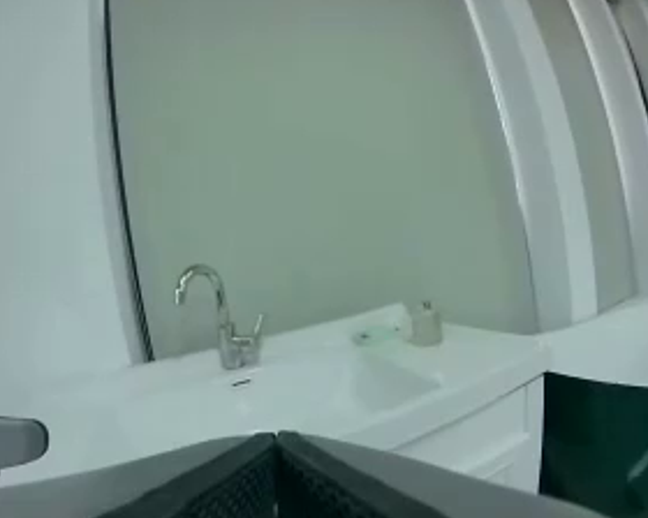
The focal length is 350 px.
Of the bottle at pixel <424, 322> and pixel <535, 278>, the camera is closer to the bottle at pixel <424, 322>.
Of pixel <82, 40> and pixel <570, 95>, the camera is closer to pixel <82, 40>.
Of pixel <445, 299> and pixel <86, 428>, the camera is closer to pixel <86, 428>.
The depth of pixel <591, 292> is 1.40 m.
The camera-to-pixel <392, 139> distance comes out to 1.25 m.
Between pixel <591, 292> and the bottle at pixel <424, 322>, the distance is 1.14 m.
